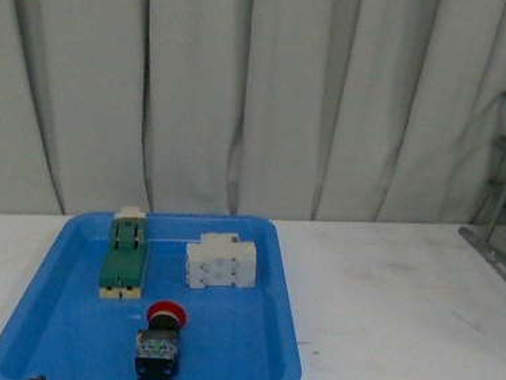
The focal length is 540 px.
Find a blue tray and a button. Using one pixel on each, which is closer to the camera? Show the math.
Blue tray: pixel (65, 330), depth ≈ 54.2 cm
Button: pixel (161, 342), depth ≈ 47.4 cm
Depths: 47.4 < 54.2
Closer: button
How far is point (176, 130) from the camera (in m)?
0.673
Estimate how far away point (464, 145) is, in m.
0.681
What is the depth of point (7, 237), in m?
0.712
